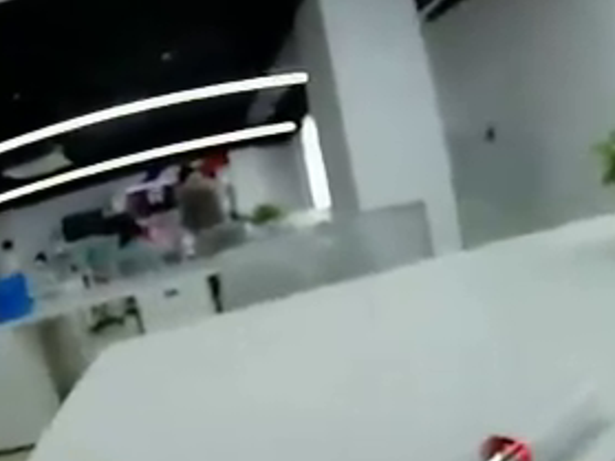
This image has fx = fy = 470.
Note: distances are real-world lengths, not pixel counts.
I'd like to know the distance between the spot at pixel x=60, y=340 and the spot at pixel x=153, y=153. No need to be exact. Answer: The distance separating the spot at pixel x=60, y=340 and the spot at pixel x=153, y=153 is roughly 2.9 metres.
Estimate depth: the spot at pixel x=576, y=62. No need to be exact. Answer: The spot at pixel x=576, y=62 is at a depth of 2.3 metres.
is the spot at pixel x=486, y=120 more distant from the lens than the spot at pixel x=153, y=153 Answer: No.
